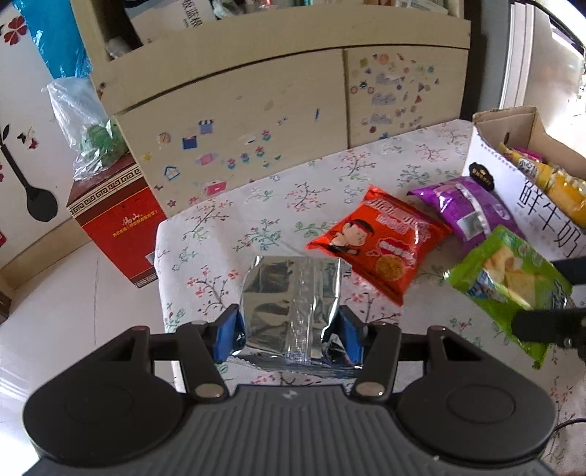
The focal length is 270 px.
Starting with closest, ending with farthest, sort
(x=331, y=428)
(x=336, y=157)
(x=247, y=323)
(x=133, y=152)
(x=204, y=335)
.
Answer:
1. (x=331, y=428)
2. (x=204, y=335)
3. (x=247, y=323)
4. (x=133, y=152)
5. (x=336, y=157)

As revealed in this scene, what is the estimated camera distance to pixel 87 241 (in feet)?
2.522

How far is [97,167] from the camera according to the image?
421 millimetres

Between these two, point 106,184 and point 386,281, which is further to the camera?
point 106,184

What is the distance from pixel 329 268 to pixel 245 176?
223 mm

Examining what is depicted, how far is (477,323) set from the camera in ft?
0.576

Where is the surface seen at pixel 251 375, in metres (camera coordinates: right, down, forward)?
(-0.028, 0.096, 0.183)

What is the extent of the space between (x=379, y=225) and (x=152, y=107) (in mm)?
250

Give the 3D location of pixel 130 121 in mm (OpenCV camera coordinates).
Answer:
(-165, -129, 227)

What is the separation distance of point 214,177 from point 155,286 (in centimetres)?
42.1

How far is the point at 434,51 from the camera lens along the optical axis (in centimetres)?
28.7

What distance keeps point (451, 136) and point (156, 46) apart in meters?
0.430

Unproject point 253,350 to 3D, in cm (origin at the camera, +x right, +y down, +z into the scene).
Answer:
(-1.6, 4.9, 11.9)

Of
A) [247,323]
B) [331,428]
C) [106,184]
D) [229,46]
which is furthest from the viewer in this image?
[106,184]

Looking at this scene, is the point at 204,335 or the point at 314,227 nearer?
the point at 204,335

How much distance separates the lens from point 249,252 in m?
0.267

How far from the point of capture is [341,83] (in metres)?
0.288

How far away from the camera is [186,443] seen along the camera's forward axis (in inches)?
1.62

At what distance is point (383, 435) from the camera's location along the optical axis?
4.4 centimetres

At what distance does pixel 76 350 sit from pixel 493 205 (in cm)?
87.9

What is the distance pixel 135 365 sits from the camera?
6.4 centimetres

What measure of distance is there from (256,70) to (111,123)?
13.60 inches

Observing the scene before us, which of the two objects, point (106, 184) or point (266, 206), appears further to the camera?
point (106, 184)
